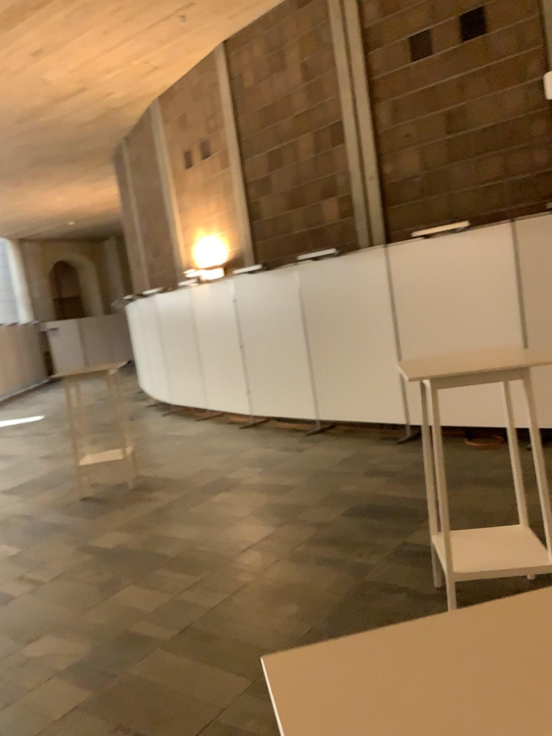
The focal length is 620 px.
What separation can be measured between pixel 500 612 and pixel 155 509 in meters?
4.48

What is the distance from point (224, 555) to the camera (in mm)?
3889

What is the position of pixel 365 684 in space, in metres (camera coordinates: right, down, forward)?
(0.09, 0.33, 0.63)

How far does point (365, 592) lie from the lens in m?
3.18

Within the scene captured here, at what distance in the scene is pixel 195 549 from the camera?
13.3ft

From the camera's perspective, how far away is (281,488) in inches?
196

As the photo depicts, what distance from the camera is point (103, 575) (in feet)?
12.6

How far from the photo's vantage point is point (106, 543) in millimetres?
4371

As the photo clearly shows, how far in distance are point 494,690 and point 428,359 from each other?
2346mm

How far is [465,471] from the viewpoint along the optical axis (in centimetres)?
477

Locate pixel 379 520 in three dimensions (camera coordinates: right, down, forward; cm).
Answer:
(69, 106, 409)

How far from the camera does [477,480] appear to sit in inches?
178

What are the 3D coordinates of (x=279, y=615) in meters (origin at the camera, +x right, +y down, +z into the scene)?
(0.02, 1.28, 3.09)

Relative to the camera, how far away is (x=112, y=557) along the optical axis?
4102 mm

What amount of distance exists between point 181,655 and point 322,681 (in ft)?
8.11

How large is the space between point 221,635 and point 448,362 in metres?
1.68
